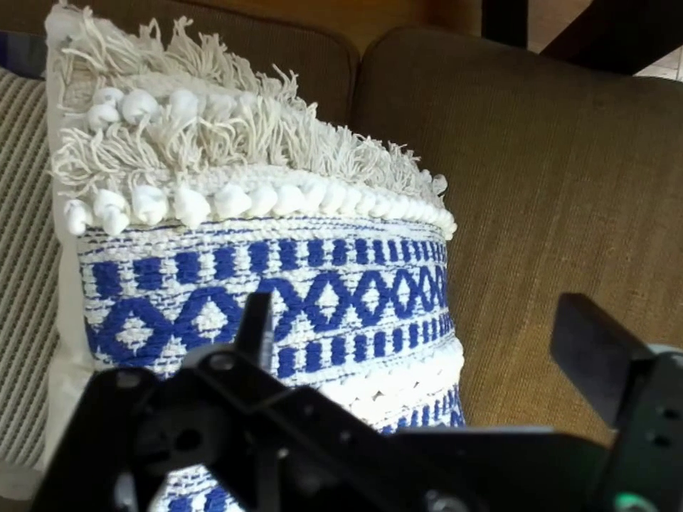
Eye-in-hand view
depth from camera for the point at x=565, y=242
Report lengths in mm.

631

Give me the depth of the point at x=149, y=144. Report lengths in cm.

25.1

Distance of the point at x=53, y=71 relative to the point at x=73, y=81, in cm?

1.3

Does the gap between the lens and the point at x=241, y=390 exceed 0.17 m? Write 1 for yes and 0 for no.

0

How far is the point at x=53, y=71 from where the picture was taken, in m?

0.242

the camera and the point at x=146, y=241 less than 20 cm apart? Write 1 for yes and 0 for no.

0

